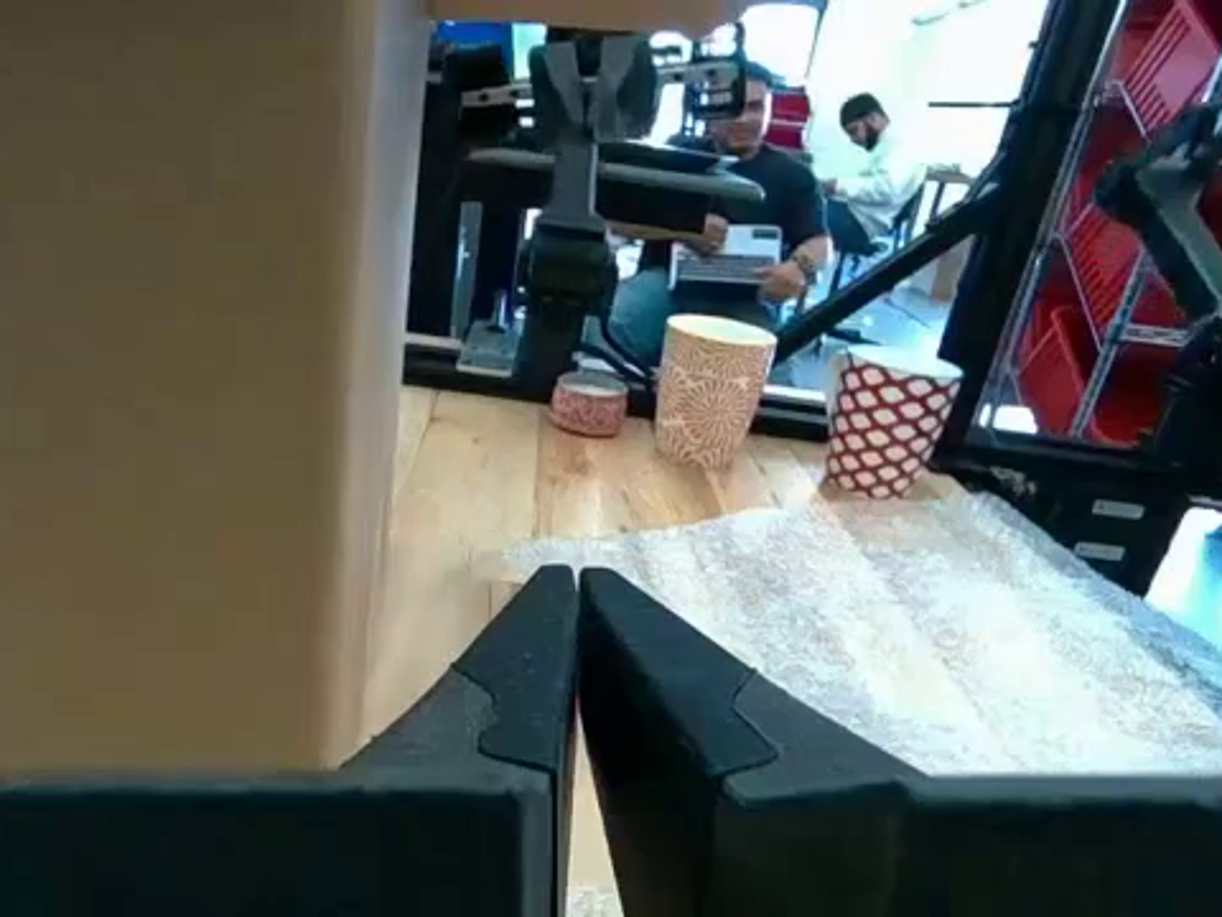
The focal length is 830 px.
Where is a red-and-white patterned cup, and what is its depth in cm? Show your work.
Pixel: (894, 385)
Edge pixels: (865, 492), (901, 349)
Apparent size = √((901 - 865)² + (492 - 349)²) = 147 px
Real size ≈ 11.0 cm
Depth = focal length · real size / apparent size = 830 · 11.0 / 147 = 62.1 cm
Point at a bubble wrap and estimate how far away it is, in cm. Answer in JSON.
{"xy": [912, 610], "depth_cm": 47.6}
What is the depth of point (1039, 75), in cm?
60.3
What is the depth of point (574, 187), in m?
0.680
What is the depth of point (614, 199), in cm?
67.5
